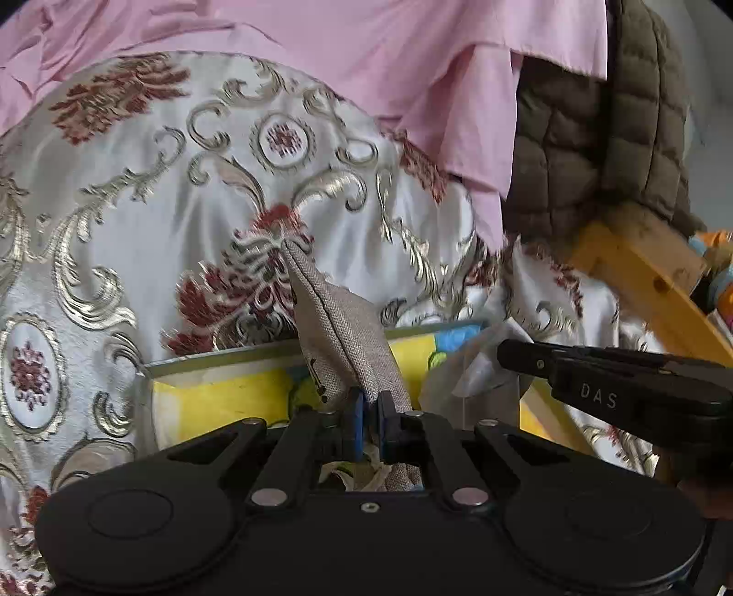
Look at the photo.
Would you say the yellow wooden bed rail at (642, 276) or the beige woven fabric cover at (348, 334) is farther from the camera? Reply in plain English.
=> Between the beige woven fabric cover at (348, 334) and the yellow wooden bed rail at (642, 276), the one that lies farther from the camera is the yellow wooden bed rail.
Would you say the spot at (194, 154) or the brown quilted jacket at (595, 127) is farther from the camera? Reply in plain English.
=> Between the brown quilted jacket at (595, 127) and the spot at (194, 154), the one that lies farther from the camera is the brown quilted jacket at (595, 127).
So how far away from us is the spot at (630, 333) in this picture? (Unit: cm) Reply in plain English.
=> Seen from the camera, the spot at (630, 333) lies at a depth of 35.6 cm.
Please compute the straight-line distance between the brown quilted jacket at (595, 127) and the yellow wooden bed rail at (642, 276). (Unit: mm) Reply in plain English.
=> The direct distance between the brown quilted jacket at (595, 127) and the yellow wooden bed rail at (642, 276) works out to 269 mm.
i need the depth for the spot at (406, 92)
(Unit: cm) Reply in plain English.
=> The z-distance from the camera to the spot at (406, 92) is 56.1 cm.
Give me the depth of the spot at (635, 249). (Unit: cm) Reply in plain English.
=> Relative to the camera, the spot at (635, 249) sits at a depth of 43.6 cm.
